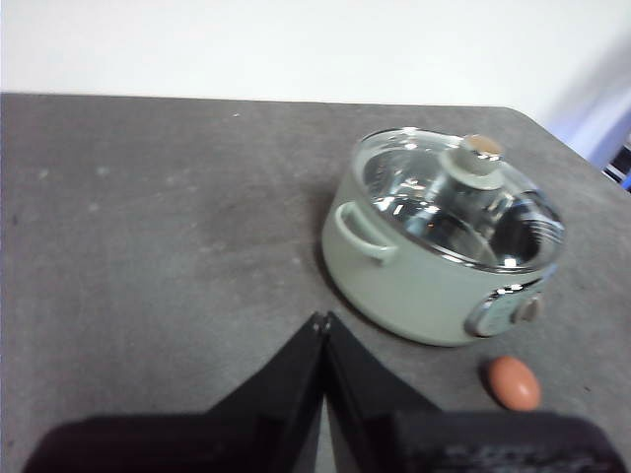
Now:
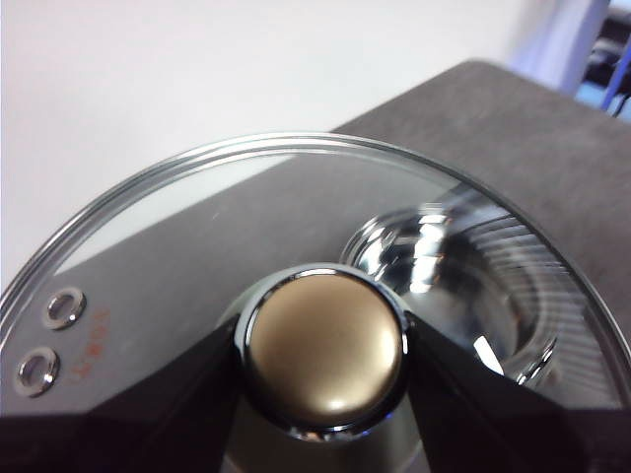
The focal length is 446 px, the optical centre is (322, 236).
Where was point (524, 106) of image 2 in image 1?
[546, 153]
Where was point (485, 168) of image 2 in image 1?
hidden
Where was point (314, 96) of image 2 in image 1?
[369, 57]
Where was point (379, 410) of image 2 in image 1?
moved
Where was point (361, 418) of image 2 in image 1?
moved
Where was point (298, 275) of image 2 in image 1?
moved
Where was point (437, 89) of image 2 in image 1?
[473, 114]
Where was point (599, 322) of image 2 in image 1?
moved
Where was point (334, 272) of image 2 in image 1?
moved
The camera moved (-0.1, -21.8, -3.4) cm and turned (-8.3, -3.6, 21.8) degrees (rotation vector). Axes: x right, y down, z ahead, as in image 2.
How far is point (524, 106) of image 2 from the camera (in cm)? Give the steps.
Same point in image 1: (546, 153)
Lens distortion: small
Without the rotation = (546, 153) rotated by (8.3, 3.6, -21.8) degrees = (530, -10)
Disparity in y = -10 − 106 = -116 px
Pixels from centre = -10 − 236 = -246 px
Depth = (focal length × move down − pixels from centre × move ahead) / disparity = (446 × (-21.8) − (-246) × (-3.4)) / (-116) = (-9722.8 − 836.4) / (-116) = -10559.2 / (-116) = 91.0 cm
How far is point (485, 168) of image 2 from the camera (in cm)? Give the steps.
Same point in image 1: hidden, so can't triangulate
Depth by eye ≈ 80.2 cm
